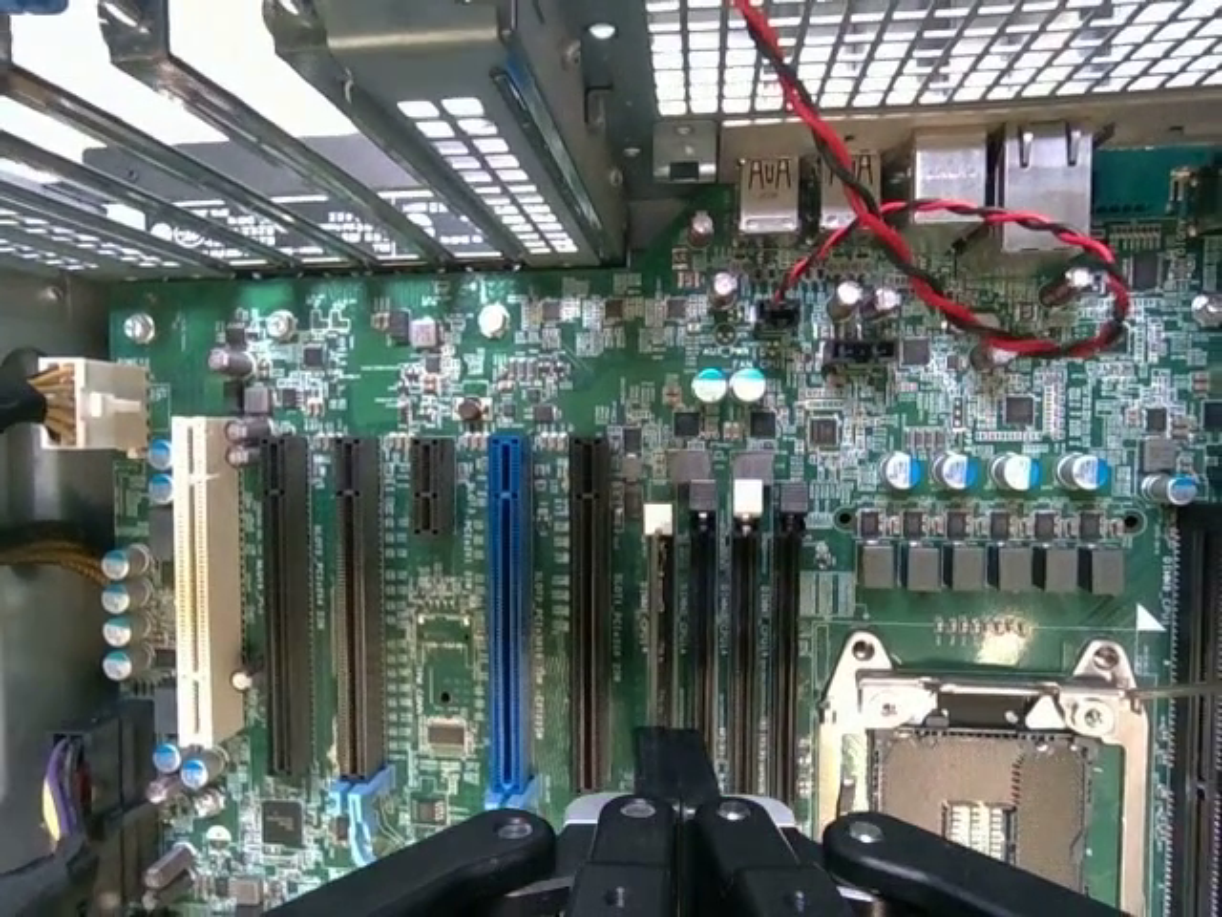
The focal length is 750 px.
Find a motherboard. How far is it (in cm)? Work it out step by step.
Location: (468, 526)
Opposite edges: (117, 531), (1175, 531)
Size in pixels = 1175 - 117 = 1058 px
Real size ≈ 27.4 cm
Depth = focal length × real size / size in pixels = 750 × 27.4 / 1058 = 19.4 cm
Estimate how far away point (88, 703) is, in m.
0.206
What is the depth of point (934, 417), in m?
0.182
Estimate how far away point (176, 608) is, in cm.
19.1
